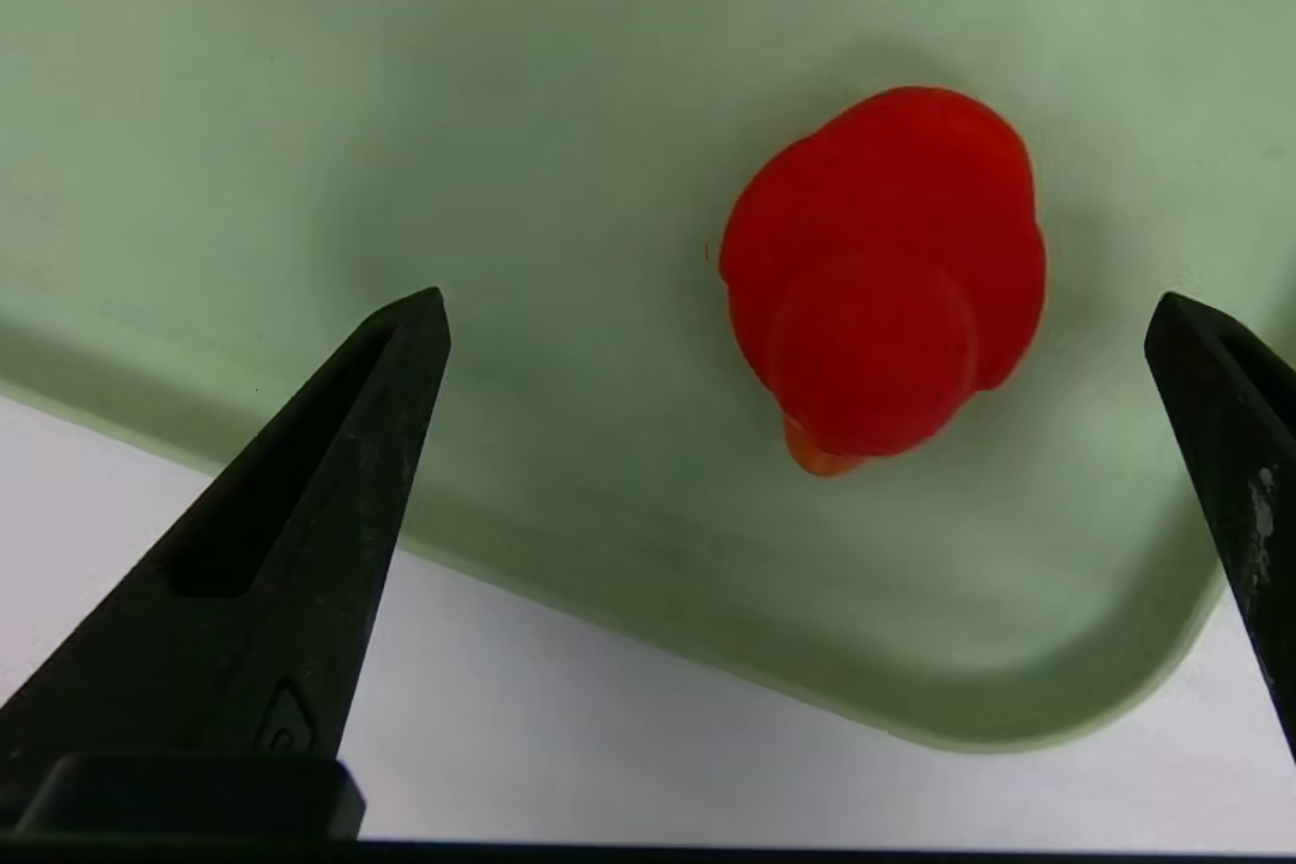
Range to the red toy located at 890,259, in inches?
4.4 in
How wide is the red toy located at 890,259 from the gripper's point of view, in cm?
4.4 cm
